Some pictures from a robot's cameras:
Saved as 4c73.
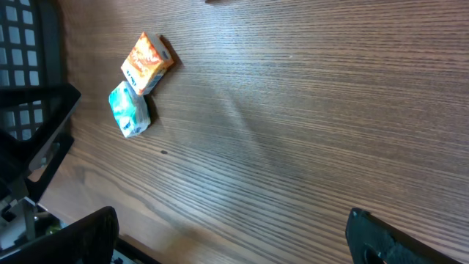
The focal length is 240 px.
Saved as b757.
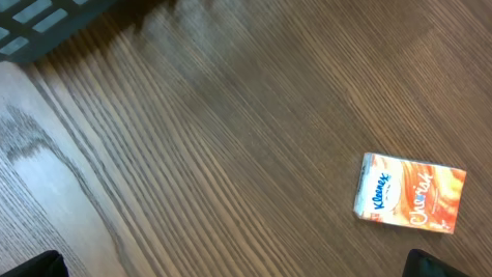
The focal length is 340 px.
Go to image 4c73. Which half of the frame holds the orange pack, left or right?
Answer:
left
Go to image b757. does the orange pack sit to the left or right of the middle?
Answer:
right
